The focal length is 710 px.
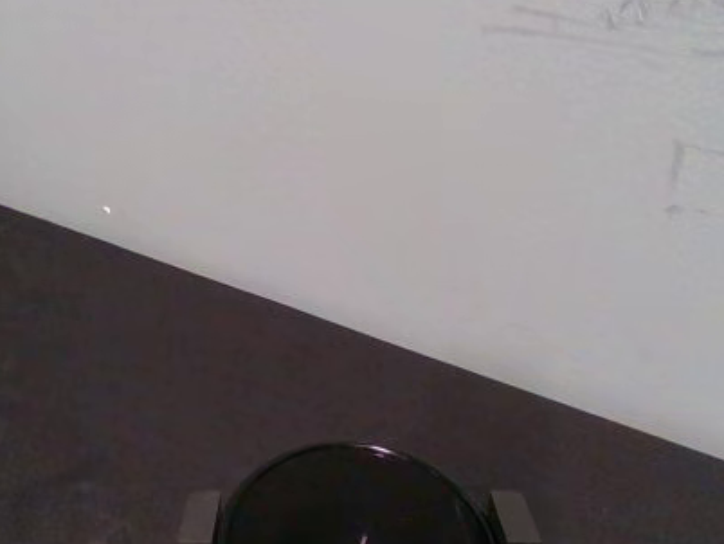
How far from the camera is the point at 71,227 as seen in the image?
39.8 cm

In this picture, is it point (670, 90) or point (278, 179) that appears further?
point (278, 179)

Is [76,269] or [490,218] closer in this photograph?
[490,218]

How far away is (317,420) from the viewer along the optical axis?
293 mm

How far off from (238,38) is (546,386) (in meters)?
0.21

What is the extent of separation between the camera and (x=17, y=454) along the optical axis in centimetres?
25.2

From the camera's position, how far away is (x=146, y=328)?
0.33 m

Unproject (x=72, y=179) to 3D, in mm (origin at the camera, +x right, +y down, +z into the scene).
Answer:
(-158, -51, 381)

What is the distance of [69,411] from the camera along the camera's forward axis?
0.28m

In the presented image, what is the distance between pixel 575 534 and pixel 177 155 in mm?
246

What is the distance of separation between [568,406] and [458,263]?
0.273 feet

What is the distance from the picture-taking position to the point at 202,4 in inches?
12.15

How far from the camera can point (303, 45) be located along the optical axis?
30.1cm

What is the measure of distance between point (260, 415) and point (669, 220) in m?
0.18

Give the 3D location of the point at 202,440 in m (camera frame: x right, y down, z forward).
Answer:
(-0.062, 0.066, 0.272)

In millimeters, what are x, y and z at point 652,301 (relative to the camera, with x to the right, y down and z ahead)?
(119, 12, 296)

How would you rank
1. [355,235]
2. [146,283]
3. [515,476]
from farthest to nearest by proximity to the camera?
[146,283], [355,235], [515,476]

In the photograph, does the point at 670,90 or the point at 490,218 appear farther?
the point at 490,218

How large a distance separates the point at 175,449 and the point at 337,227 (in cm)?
12.7

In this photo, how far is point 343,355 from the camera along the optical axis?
33.4cm

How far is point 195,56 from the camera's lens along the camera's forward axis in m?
0.32

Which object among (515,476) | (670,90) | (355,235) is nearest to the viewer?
(670,90)

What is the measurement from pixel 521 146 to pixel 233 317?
157 mm
